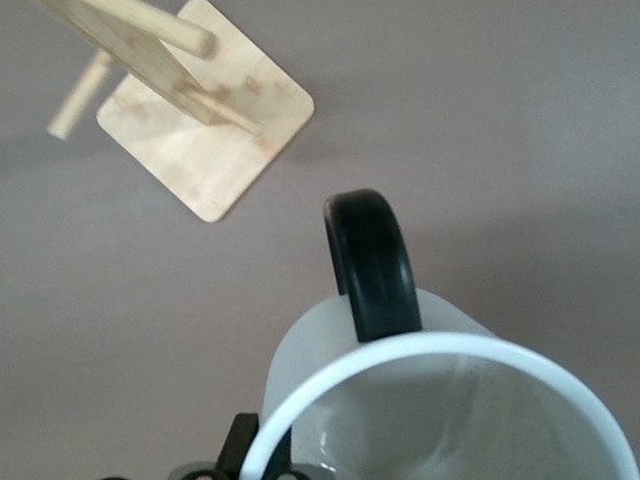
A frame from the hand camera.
**Question:** distance camera the surface at (151,253)
A: 51.2 cm
B: 35.0 cm
**Answer:** A

**Question:** Please report the distance between the lens and the surface at (246,52).
A: 70.0 cm
B: 49.3 cm
**Answer:** B

**Question:** How far away does the surface at (11,225) sit from the point where this was shot?
A: 51.0 cm
B: 22.9 cm
C: 76.1 cm
D: 34.1 cm
**Answer:** A

